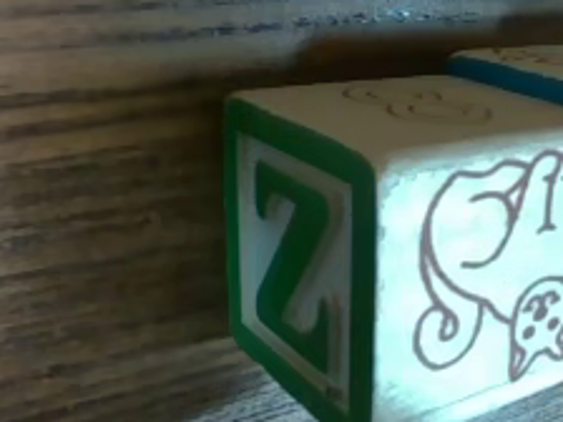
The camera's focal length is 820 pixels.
So how far away from us is the spot at pixel (302, 204) in this picture in centimeters?

From the viewpoint of this photo, the spot at pixel (302, 204) is 7.7 centimeters away.

So how far away from us is the spot at pixel (426, 295) in this picture in centimeters?

From the viewpoint of this photo, the spot at pixel (426, 295) is 7.1 centimeters away.

So how far away from us is the spot at pixel (451, 320) in this picture in centimeters?

From the viewpoint of this photo, the spot at pixel (451, 320) is 7.3 centimeters away.

So how far away from us is the spot at pixel (106, 214) in this picture in centimeters?

From the viewpoint of this photo, the spot at pixel (106, 214) is 9.0 centimeters away.

So how far away from us is the spot at pixel (237, 84) in this picture in centimeters?

From the viewpoint of this photo, the spot at pixel (237, 84) is 9.2 centimeters away.

So how far away from us is the spot at pixel (56, 11) in this picture in centimeters?

From the viewpoint of this photo, the spot at pixel (56, 11) is 8.2 centimeters away.

Is the spot at pixel (408, 136) at less than 3.1 centimeters from the camera?

no

distance the spot at pixel (451, 320) and the spot at pixel (408, 136)
Answer in centimeters.

Straight-line distance, the spot at pixel (451, 320) to the spot at pixel (408, 136): 1.7 centimeters.

